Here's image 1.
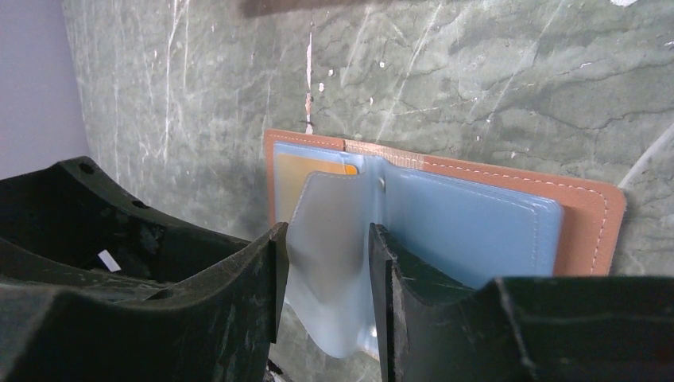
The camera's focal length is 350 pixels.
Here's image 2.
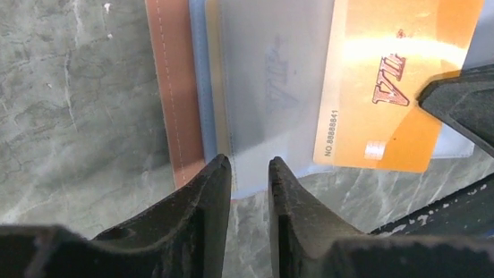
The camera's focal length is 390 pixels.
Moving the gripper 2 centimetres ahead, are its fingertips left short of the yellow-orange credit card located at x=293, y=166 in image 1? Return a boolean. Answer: True
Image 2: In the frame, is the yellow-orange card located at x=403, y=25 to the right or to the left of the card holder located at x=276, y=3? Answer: right
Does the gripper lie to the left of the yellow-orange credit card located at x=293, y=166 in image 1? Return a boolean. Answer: False
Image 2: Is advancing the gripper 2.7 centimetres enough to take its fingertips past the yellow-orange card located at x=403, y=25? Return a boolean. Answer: False
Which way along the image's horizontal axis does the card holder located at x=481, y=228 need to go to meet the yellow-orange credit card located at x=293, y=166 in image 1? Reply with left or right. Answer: left
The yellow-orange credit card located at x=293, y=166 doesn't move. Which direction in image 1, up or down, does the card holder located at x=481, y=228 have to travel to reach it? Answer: up
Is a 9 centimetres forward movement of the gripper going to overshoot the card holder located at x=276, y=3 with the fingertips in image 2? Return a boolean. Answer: True
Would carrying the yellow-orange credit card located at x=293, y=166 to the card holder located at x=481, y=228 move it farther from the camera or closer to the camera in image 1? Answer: closer
